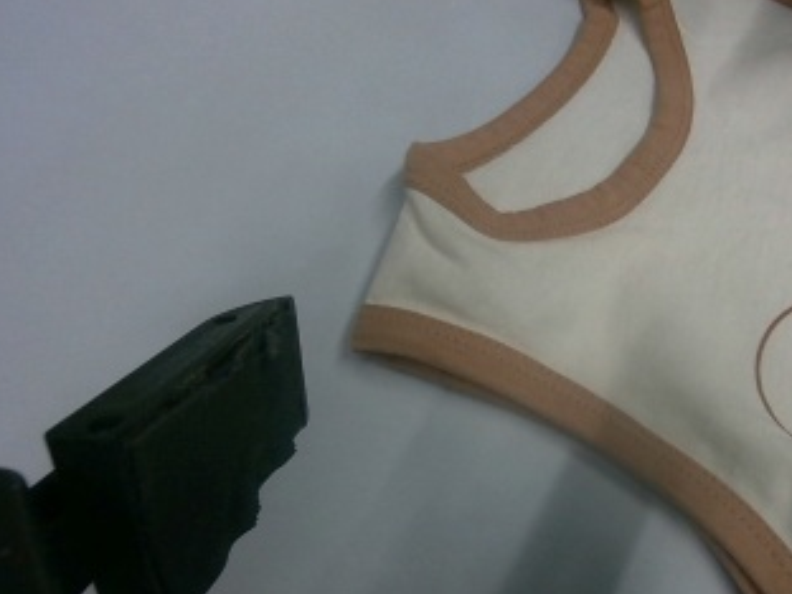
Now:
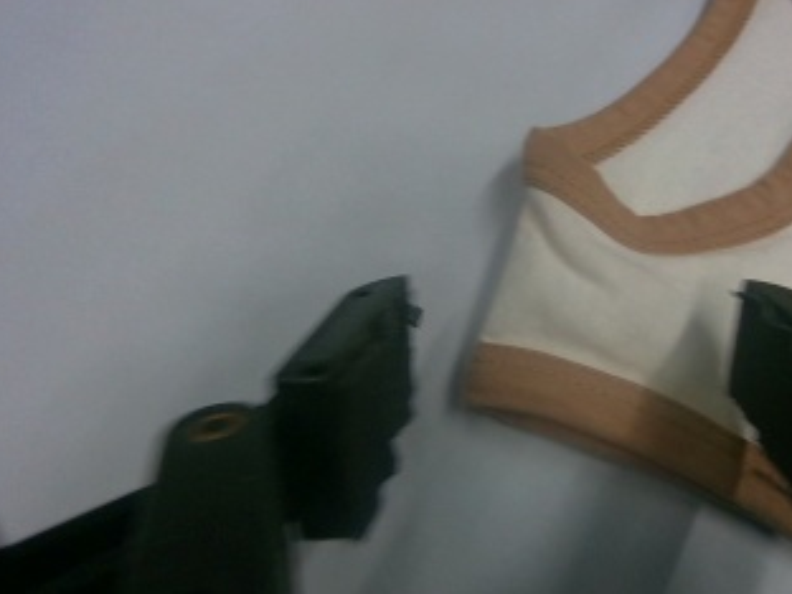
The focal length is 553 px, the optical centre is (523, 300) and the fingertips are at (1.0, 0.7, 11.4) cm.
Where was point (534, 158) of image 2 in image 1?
[412, 166]
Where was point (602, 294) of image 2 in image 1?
[457, 268]
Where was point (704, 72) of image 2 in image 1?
[562, 100]
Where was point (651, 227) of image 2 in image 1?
[507, 220]
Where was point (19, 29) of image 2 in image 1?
out of view
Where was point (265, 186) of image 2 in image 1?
[196, 190]
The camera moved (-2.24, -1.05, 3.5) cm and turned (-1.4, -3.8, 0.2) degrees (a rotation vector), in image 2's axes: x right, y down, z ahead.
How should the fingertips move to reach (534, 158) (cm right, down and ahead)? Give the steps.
In image 1: (412, 166)
Lens distortion: small
Corrected for the turn = (412, 166) rotated by (1.4, 3.8, -0.2) degrees = (449, 153)
Shift in x = 449 − 534 = -85 px
Pixels from centre = 449 − 523 = -74 px
Depth = (focal length × move right − pixels from centre × move ahead) / shift = (553 × (-2.24) − (-74) × 3.5) / (-85) = (-1238.72 − (-259)) / (-85) = -979.72 / (-85) = 11.5 cm
Right of the camera = (x − centre x) × depth / focal length = (534 − 523) × 11.5 / 553 = 0.2 cm
Down from the camera = (y − centre y) × depth / focal length = (158 − 300) × 11.5 / 553 = -3.0 cm
Offset = (right, down, depth) − fingertips = (0.2, -3.0, 11.5) − (1.0, 0.7, 11.4) = (-0.8, -3.7, 0.1) cm
Is that point where the fingertips would close? no
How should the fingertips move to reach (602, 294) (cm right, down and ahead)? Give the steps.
In image 1: (457, 268)
Lens distortion: small
Corrected for the turn = (457, 268) rotated by (1.4, 3.8, -0.2) degrees = (494, 255)
Shift in x = 494 − 602 = -108 px
Pixels from centre = 494 − 523 = -29 px
Depth = (focal length × move right − pixels from centre × move ahead) / shift = (553 × (-2.24) − (-29) × 3.5) / (-108) = (-1238.72 − (-101.5)) / (-108) = -1137.22 / (-108) = 10.5 cm
Right of the camera = (x − centre x) × depth / focal length = (602 − 523) × 10.5 / 553 = 1.5 cm
Down from the camera = (y − centre y) × depth / focal length = (294 − 300) × 10.5 / 553 = -0.1 cm
Offset = (right, down, depth) − fingertips = (1.5, -0.1, 10.5) − (1.0, 0.7, 11.4) = (0.5, -0.8, -0.9) cm
Is that point where the fingertips would close? maybe
